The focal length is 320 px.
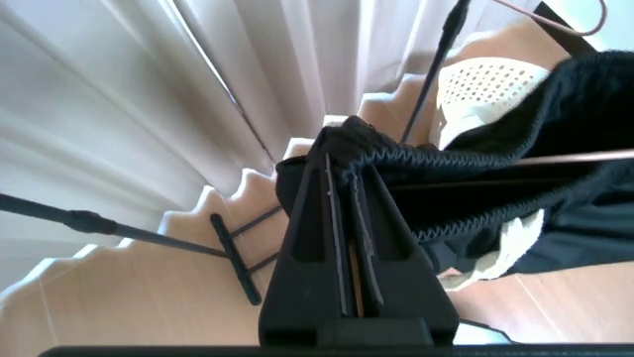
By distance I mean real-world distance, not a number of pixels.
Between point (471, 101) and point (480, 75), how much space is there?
0.512ft

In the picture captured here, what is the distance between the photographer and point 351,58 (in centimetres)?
106.2

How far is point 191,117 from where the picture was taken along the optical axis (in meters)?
0.960

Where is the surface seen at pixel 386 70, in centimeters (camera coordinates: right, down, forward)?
(29.5, -44.2, 130.9)

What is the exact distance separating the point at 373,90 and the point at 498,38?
66.4 centimetres

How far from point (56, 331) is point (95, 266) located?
27.5 centimetres

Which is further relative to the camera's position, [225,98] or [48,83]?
[225,98]

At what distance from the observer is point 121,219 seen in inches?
45.31

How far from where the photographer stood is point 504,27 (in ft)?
4.882

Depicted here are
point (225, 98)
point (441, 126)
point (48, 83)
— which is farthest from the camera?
point (441, 126)

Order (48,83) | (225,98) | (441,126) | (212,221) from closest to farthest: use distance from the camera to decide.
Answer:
1. (48,83)
2. (225,98)
3. (441,126)
4. (212,221)

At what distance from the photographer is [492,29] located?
4.791 feet

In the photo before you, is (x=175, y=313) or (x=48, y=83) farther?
(x=175, y=313)

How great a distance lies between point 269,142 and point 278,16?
525 millimetres

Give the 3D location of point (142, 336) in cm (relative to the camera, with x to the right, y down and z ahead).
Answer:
(-67.2, 61.3, 125.4)

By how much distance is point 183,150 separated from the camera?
1002 mm

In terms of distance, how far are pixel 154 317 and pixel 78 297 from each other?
1.170ft

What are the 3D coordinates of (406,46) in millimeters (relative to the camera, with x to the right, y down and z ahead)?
(344, -498, 1198)

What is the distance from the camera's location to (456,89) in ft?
4.119

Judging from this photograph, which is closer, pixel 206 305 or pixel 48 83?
pixel 48 83

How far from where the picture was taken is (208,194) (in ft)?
4.629

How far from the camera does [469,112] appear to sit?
1.380m

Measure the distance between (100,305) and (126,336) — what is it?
7.04 inches
